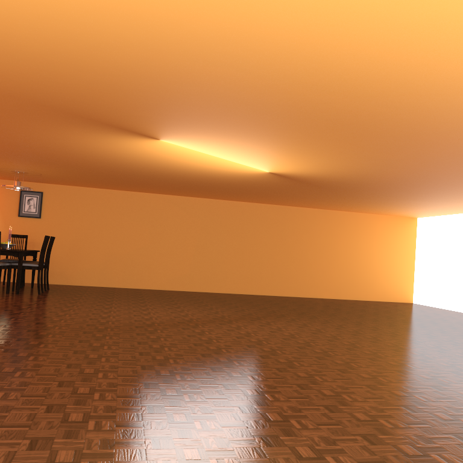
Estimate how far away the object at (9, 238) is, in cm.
724.9
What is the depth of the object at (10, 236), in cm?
775.6
